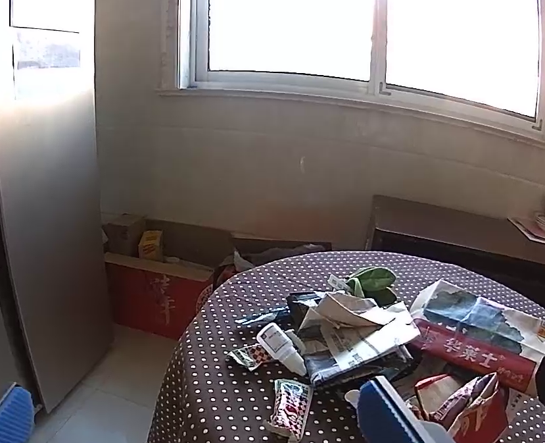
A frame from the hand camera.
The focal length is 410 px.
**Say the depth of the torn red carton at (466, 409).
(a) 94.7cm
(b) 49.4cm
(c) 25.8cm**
c

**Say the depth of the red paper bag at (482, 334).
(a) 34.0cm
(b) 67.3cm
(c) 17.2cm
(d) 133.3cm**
a

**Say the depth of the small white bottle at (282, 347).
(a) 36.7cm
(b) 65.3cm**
a

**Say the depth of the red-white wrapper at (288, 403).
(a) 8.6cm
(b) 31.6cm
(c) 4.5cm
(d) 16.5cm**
b

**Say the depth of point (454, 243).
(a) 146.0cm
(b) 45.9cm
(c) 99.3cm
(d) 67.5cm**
c

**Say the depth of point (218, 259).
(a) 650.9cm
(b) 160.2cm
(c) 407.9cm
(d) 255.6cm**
b

